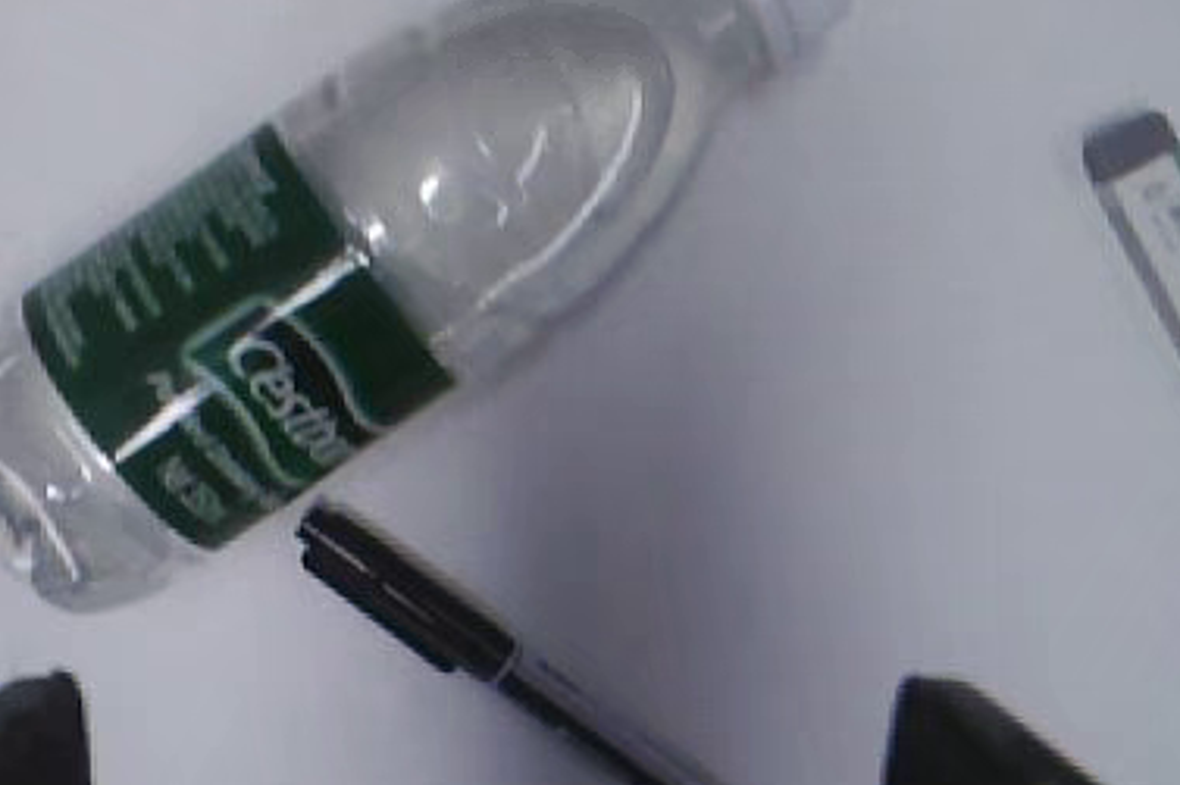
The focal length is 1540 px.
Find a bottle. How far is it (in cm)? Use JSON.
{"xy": [374, 251], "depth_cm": 24.9}
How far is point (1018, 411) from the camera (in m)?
0.309
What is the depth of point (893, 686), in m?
0.317
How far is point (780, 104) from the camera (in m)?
0.301
